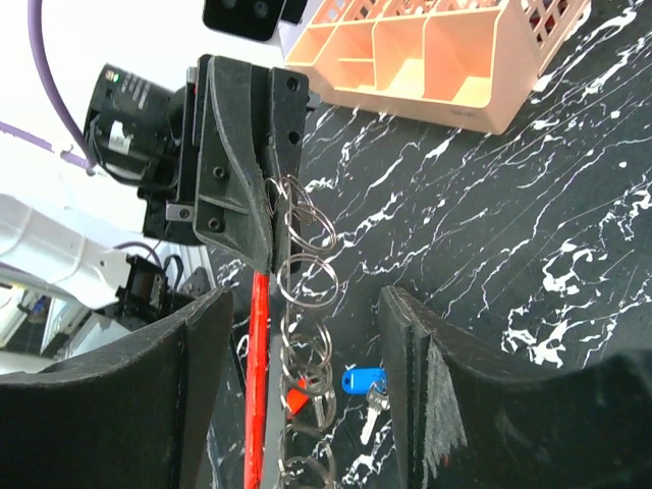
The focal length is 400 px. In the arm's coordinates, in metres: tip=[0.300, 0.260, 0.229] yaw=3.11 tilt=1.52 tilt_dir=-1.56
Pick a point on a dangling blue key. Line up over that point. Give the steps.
Dangling blue key: at (359, 381)
Where the gripper would land: (504, 403)
Error right in the picture ≈ -0.120 m
Error up in the picture ≈ 0.041 m
Picture right, in the arm's axes = (cos(yaw), sin(yaw)) = (cos(3.11), sin(3.11)) = (-1.000, 0.032)
Picture up, in the arm's axes = (-sin(yaw), cos(yaw)) = (-0.032, -1.000)
Move = error right × picture right + error up × picture up = -0.120 × (-1.000, 0.032) + 0.041 × (-0.032, -1.000) = (0.119, -0.045) m
Goal = tip + move = (0.300, 0.260) + (0.119, -0.045) = (0.419, 0.215) m
Length of the move = √(0.119² + (-0.045)²) = 0.127 m
Lined up to begin with (within 0.02 m)? 0.127 ≥ 0.02, so no
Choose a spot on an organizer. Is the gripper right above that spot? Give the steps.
Organizer: at (458, 63)
Where the gripper would land: (504, 403)
Error right in the picture ≈ 0.059 m (measured in the arm's xy plane; from this camera angle, the point appears left of the landing spot)
Error up in the picture ≈ 0.328 m
Picture right, in the arm's axes = (cos(yaw), sin(yaw)) = (cos(3.11), sin(3.11)) = (-1.000, 0.032)
Picture up, in the arm's axes = (-sin(yaw), cos(yaw)) = (-0.032, -1.000)
Move = error right × picture right + error up × picture up = 0.059 × (-1.000, 0.032) + 0.328 × (-0.032, -1.000) = (-0.069, -0.326) m
Goal = tip + move = (0.300, 0.260) + (-0.069, -0.326) = (0.231, -0.066) m
Length of the move = √((-0.069)² + (-0.326)²) = 0.333 m
Lined up (within 0.02 m)? 0.333 ≥ 0.02, so no
